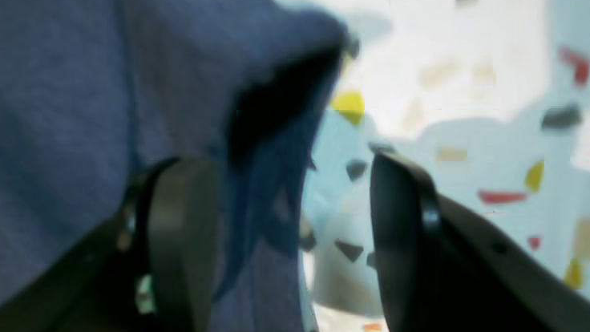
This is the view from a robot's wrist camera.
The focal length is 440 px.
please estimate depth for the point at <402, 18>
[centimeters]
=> 15.4 centimeters
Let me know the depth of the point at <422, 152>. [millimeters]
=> 152 millimeters
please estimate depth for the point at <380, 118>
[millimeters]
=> 157 millimeters
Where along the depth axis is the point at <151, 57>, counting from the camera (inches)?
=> 7.4 inches
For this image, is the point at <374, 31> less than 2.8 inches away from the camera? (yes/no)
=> No
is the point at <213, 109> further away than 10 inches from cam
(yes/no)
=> No
